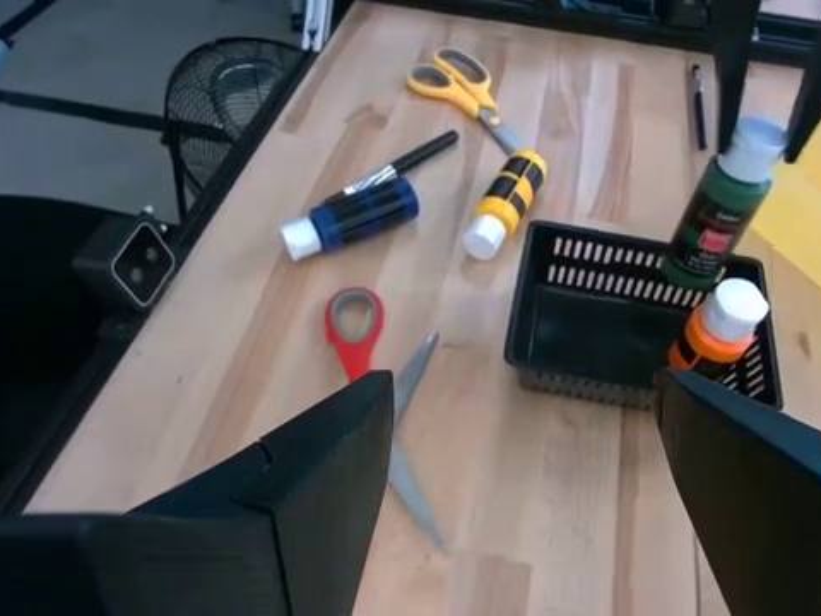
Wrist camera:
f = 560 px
<question>With a horizontal ruler's zero at the left edge of the photo, which has the larger reading, the green bottle located at x=738, y=177 or the red scissors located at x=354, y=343?</question>
<answer>the green bottle</answer>
<question>If the green bottle located at x=738, y=177 were dragged vertically to the bottom of the photo, would the bottom-right quarter contain it?</question>
<answer>yes</answer>
<question>When handing tools across in bottom-to-top image order, which of the red scissors or the white cap located at x=756, y=146 passes over first?</question>
<answer>the red scissors</answer>
<question>Which way would a fan aimed from the red scissors at the white cap located at x=756, y=146 push the air, left or right as seen by the camera?</question>
<answer>right</answer>
<question>Which edge of the image, left or right, is the gripper closer to than the white cap located at x=756, y=146 is?</question>
<answer>left</answer>
<question>If a scanner read this picture from top to bottom, which of the green bottle located at x=738, y=177 or the red scissors would get scanned first?</question>
<answer>the green bottle</answer>
